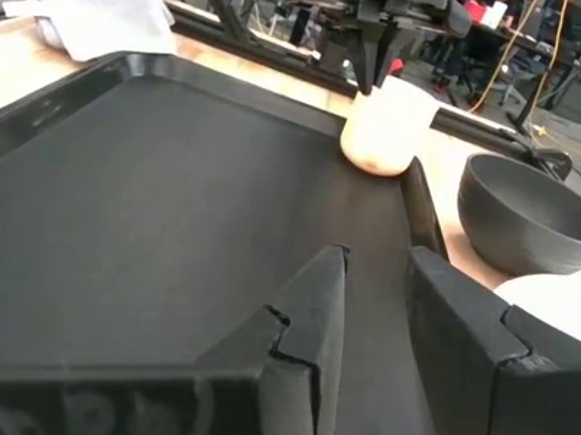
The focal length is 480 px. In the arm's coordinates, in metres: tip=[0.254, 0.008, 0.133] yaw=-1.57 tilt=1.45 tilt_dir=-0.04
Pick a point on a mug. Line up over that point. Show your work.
Mug: pixel (385, 129)
Spot straight below the gripper: below the picture
Error right in the picture: about 0.069 m
Error up in the picture: about 0.378 m
Picture right, in the arm's axes = (cos(yaw), sin(yaw)) = (cos(-1.57), sin(-1.57)) = (0.001, -1.000)
Picture up, in the arm's axes = (-sin(yaw), cos(yaw)) = (1.000, 0.001)
Move = error right * picture right + error up * picture up = 0.069 * (0.001, -1.000) + 0.378 * (1.000, 0.001) = (0.378, -0.069) m
Target = tip + move = (0.254, 0.008) + (0.378, -0.069) = (0.632, -0.061) m
Length of the move = sqrt(0.378^2 + (-0.069)^2) = 0.384 m
Lined up before the move (within 0.02 m)? 0.384 >= 0.02, so no
